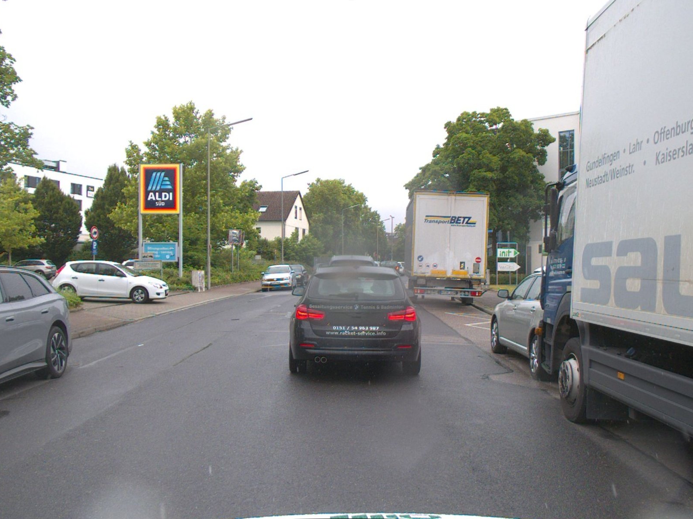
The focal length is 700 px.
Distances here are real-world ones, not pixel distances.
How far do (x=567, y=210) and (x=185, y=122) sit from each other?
141ft

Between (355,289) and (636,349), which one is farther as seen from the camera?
(355,289)

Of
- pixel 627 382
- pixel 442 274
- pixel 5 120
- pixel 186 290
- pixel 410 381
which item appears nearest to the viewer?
pixel 627 382

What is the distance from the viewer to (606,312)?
5905 mm

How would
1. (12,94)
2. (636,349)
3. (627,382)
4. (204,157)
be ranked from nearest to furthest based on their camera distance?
1. (627,382)
2. (636,349)
3. (12,94)
4. (204,157)

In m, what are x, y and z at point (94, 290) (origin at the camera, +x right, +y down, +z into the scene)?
(-9.38, 1.11, 26.05)

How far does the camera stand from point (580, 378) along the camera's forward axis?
269 inches

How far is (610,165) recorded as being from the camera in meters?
5.95

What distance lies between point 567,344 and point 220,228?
39773mm

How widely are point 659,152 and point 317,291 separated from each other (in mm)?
4628

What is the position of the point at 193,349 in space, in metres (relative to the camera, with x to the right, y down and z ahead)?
(-2.67, 1.50, 12.21)

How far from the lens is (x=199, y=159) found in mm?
46589

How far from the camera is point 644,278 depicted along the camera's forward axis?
16.9 ft

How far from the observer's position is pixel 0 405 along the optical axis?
7.72 m

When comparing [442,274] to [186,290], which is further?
[186,290]

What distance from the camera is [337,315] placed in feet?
27.9

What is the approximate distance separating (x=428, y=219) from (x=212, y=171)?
25888 mm

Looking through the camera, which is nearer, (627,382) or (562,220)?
(627,382)

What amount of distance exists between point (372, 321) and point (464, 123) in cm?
5010

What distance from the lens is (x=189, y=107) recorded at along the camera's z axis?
47.5 metres

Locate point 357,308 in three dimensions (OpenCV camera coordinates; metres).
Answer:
(0.13, 0.57, 8.57)

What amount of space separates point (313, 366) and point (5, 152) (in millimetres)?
13915

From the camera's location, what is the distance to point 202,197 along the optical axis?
47129 mm
